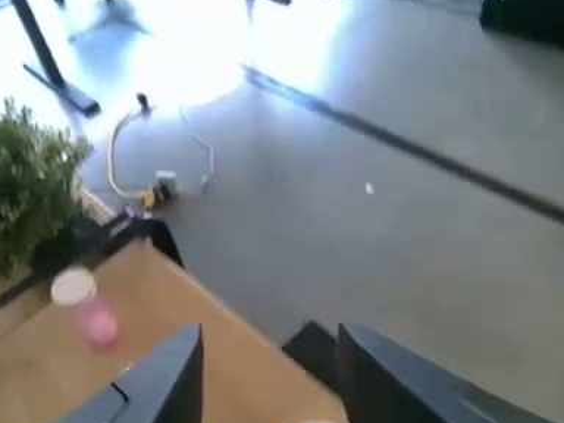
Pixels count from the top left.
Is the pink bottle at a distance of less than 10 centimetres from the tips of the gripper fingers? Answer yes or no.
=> no
